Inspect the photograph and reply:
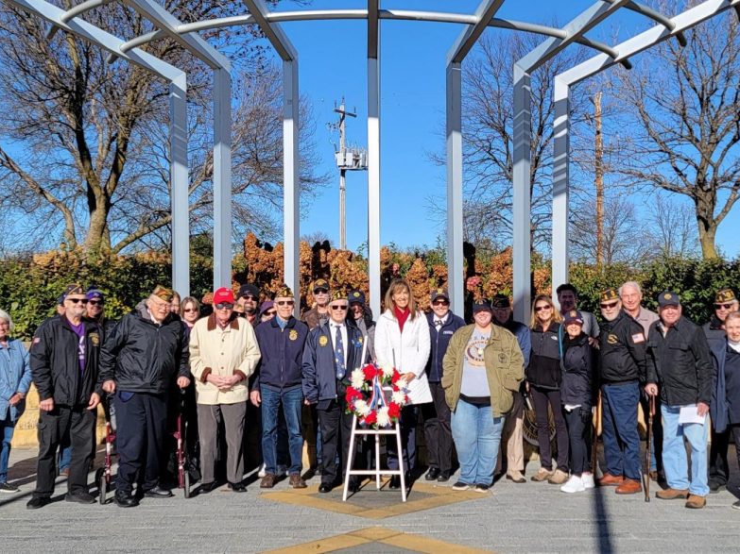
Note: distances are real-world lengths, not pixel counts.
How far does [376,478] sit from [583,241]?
907 inches

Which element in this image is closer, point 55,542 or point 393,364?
point 55,542

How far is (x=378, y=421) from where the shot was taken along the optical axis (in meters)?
7.38

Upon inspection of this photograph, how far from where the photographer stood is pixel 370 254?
1025cm

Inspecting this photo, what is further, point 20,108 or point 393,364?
point 20,108

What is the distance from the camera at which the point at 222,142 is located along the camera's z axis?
10460mm

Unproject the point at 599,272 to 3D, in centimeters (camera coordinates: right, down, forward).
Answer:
(356, -7, 1314)

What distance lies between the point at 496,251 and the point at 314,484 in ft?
61.1

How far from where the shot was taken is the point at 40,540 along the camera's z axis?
6.12 metres

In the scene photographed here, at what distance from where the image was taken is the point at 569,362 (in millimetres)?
7808

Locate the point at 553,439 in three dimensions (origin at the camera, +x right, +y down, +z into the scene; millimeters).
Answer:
(1907, 1690, 8829)

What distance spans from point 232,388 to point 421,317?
183 cm

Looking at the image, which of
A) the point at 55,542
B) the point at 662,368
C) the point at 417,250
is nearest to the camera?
the point at 55,542

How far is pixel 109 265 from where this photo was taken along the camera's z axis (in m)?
11.5

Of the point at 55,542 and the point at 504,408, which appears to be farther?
the point at 504,408

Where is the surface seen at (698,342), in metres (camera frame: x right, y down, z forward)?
(2.73, 0.54, 7.00)

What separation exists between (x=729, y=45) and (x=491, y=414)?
18.3m

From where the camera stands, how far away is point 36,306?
11276mm

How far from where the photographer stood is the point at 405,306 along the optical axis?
7821mm

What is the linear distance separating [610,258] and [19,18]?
19793 mm

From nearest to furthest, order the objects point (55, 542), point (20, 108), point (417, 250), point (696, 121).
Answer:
point (55, 542) → point (417, 250) → point (20, 108) → point (696, 121)

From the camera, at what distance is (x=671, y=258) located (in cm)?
1196

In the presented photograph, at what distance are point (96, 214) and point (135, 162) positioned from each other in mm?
3322
